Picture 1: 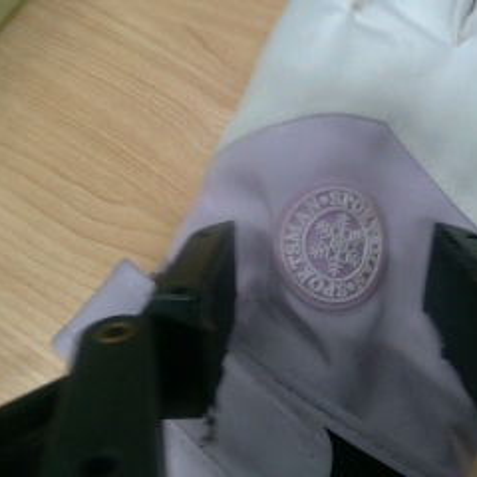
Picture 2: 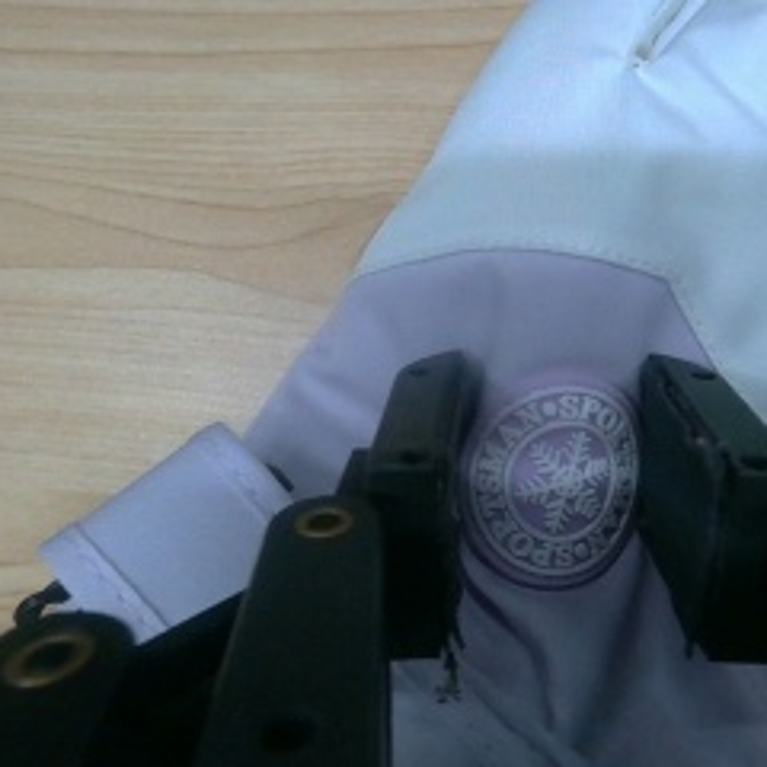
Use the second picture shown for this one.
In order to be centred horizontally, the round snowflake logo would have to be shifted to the left.
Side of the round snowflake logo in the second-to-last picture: right.
